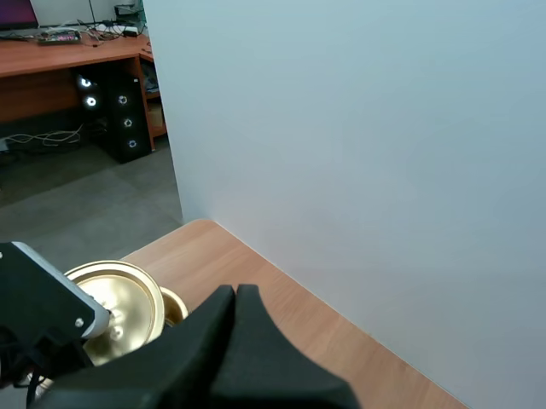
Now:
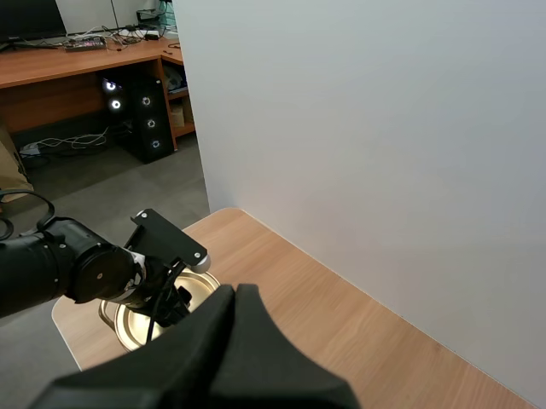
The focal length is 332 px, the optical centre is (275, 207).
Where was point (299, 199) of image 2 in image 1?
[272, 215]
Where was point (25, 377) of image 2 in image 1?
out of view
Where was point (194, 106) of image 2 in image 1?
[168, 116]
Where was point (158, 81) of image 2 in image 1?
[135, 79]
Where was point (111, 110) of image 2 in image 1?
[86, 107]
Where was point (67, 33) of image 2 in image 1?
[39, 25]
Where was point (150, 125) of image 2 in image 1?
[127, 124]
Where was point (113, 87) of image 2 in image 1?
[88, 84]
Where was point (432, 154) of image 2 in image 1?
[398, 182]
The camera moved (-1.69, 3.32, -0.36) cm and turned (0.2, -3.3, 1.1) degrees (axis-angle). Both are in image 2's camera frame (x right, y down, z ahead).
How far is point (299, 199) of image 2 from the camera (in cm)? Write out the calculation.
Match in image 1: (272, 215)
Lens distortion: small
Corrected for the turn = (272, 215) rotated by (-0.2, 3.3, -1.1) degrees = (291, 216)
Parallax in y = 216 - 199 = 17 px
Pixels from centre = 216 - 207 = 9 px
Depth = (focal length * move down - pixels from centre * move ahead) / parallax = (332 * 3.32 - 9 * (-0.36)) / 17 = (1102.24 - (-3.24)) / 17 = 1105.48 / 17 = 65.0 cm
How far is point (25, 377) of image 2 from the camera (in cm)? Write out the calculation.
Match in image 1: out of view, so can't triangulate
Estimated depth ≈ 119.6 cm
